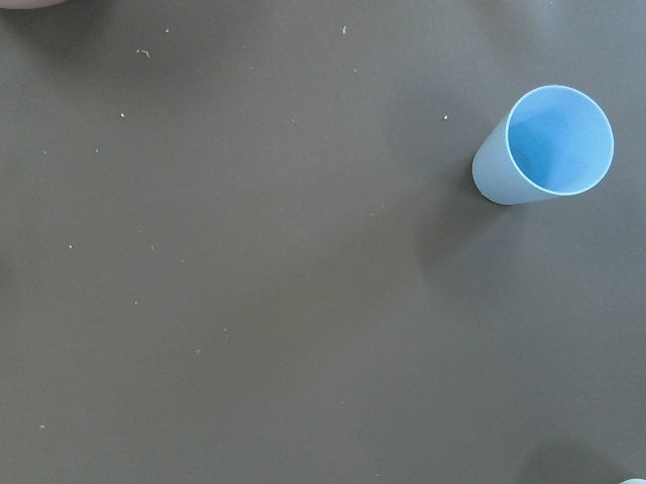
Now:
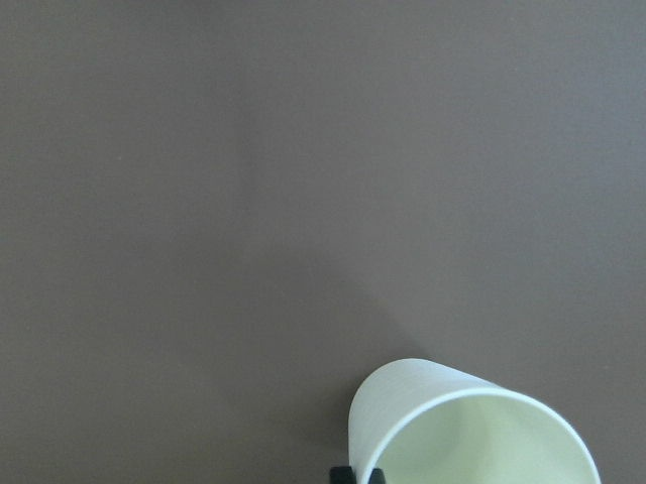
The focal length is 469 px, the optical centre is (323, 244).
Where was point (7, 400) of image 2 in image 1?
out of view
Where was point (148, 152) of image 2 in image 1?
[491, 385]
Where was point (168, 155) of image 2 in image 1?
[501, 384]
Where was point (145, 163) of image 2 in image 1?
[491, 391]
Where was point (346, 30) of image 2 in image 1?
[571, 290]
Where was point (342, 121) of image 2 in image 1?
[583, 339]
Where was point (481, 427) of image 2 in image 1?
out of view
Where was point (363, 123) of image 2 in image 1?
[594, 337]
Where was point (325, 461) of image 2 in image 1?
out of view
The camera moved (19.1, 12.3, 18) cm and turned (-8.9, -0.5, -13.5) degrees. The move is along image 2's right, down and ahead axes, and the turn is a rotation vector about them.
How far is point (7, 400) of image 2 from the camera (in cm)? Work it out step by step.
In image 1: out of view, so can't triangulate
Depth by eye ~ 20.9 cm
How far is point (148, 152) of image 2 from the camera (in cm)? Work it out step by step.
In image 1: (491, 385)
Lens distortion: small
Corrected for the turn = (491, 385) rotated by (8.9, 0.5, 13.5) degrees = (461, 343)
Parallax in x = 461 - 148 = 313 px
Pixels from centre = 461 - 323 = 138 px
Depth = (focal length * move right - pixels from centre * move ahead) / parallax = (469 * 19.1 - 138 * 18) / 313 = (8957.9 - 2484) / 313 = 6473.9 / 313 = 20.7 cm
